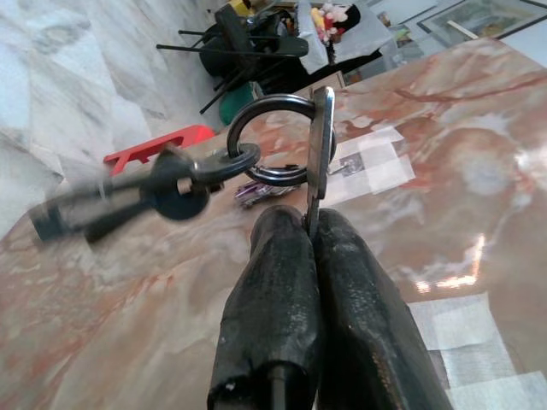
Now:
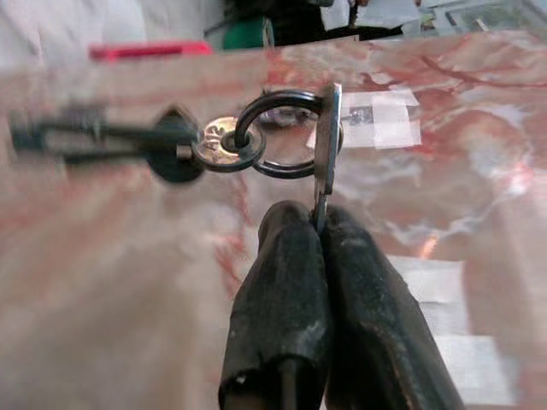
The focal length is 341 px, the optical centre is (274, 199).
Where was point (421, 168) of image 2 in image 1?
[421, 203]
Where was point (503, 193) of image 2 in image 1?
[509, 207]
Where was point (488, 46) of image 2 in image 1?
[454, 62]
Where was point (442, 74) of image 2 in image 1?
[417, 102]
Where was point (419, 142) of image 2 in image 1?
[412, 176]
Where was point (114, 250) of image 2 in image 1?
[154, 361]
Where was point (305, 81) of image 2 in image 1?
[293, 145]
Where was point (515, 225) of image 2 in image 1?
[530, 238]
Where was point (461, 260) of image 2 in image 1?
[485, 290]
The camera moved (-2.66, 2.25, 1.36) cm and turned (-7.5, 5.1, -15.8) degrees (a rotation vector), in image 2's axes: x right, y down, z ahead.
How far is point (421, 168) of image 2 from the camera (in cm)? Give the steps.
Same point in image 1: (421, 203)
Lens distortion: small
Without the rotation = (421, 203) rotated by (7.5, -5.1, 15.8) degrees = (386, 194)
Disparity in x = 386 - 421 = -35 px
Pixels from centre = 386 - 274 = 112 px
Depth = (focal length * move right - pixels from centre * move ahead) / disparity = (341 * (-2.66) - 112 * 1.36) / (-35) = (-907.06 - 152.32) / (-35) = -1059.38 / (-35) = 30.3 cm
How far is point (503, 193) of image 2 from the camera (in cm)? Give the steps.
Same point in image 1: (509, 207)
Lens distortion: small
Without the rotation = (509, 207) rotated by (7.5, -5.1, 15.8) degrees = (461, 220)
Disparity in x = 461 - 503 = -42 px
Pixels from centre = 461 - 274 = 187 px
Depth = (focal length * move right - pixels from centre * move ahead) / disparity = (341 * (-2.66) - 187 * 1.36) / (-42) = (-907.06 - 254.32) / (-42) = -1161.38 / (-42) = 27.7 cm
